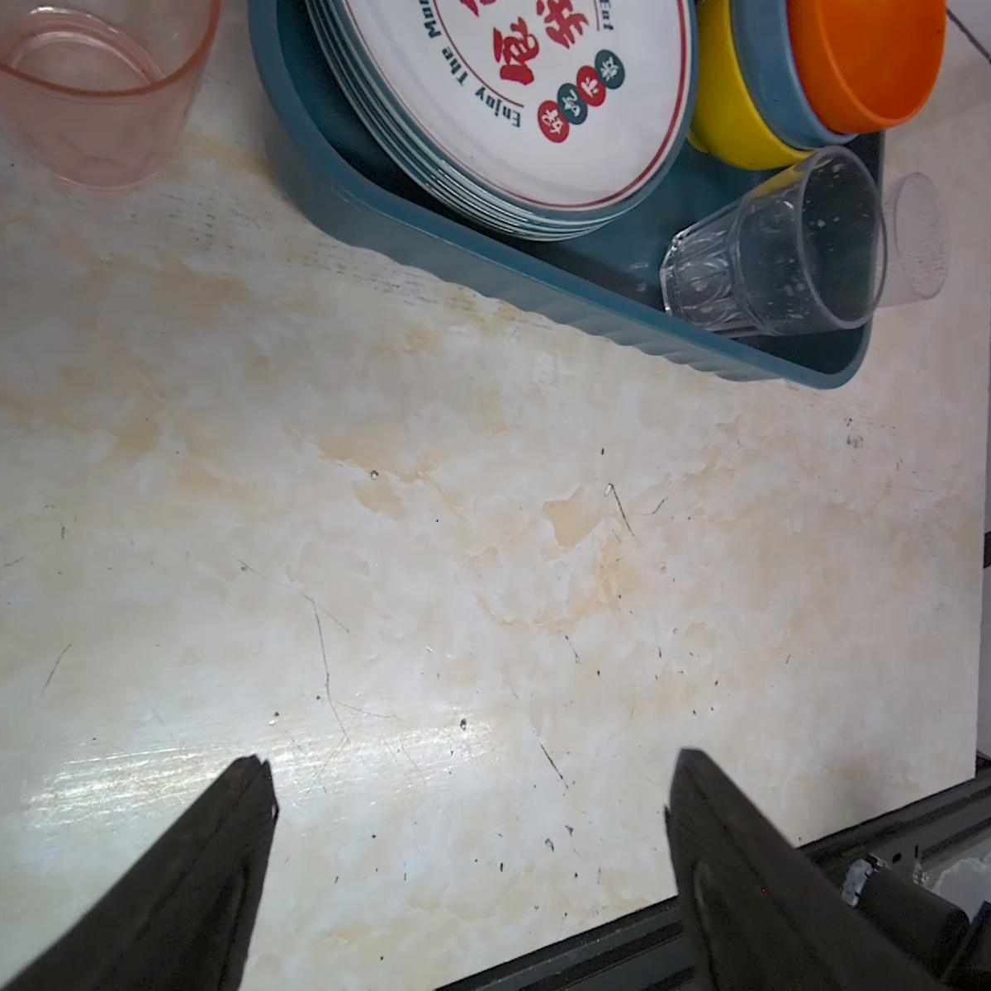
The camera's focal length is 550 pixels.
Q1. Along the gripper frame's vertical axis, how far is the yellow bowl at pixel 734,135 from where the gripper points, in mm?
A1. For the arm to point straight at the yellow bowl at pixel 734,135, its up/down shift in the gripper frame is 106 mm up.

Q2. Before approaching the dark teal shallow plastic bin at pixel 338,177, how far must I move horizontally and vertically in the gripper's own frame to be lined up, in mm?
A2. The gripper should go 37 mm left and 87 mm up.

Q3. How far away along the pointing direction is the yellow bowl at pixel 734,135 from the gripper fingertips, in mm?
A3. 292 mm or so.

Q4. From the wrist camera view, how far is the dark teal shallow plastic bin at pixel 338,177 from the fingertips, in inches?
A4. Roughly 6.4 in.

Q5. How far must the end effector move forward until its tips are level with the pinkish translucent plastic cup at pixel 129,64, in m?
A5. Roughly 0.188 m.

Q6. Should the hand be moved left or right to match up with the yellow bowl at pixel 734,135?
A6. Right, that's it.

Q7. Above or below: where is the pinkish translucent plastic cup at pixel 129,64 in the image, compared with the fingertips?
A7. In the image, the pinkish translucent plastic cup at pixel 129,64 is above the fingertips.

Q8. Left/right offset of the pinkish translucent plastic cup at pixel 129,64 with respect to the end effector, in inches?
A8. 4.8 in left.

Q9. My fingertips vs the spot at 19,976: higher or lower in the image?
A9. In the image, the fingertips appear higher than the spot at 19,976.

